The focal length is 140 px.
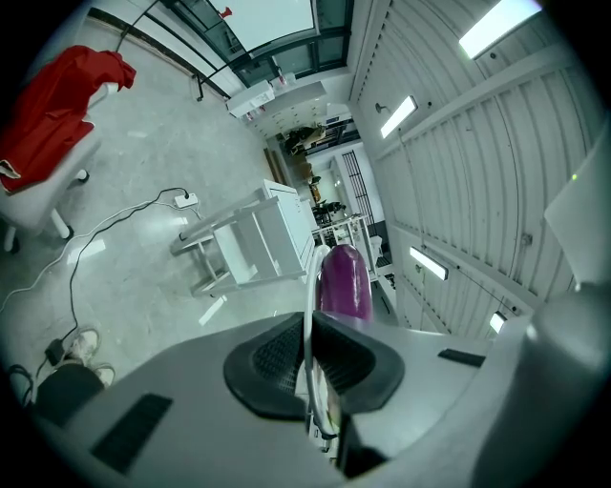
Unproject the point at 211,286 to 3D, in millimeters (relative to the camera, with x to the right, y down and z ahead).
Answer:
(-659, 303, 866)

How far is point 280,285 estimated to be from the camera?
6.361ft

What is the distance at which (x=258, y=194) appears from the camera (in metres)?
0.749

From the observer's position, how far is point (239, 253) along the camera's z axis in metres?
0.789

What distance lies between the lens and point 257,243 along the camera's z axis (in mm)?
734

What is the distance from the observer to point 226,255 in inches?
27.15

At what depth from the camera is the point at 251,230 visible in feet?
2.326

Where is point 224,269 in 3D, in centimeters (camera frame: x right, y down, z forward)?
(-68.0, 22.0, 108.9)

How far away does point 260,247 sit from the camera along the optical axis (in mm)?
738

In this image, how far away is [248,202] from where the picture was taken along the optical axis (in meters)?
0.772

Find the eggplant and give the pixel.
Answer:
(343,277)
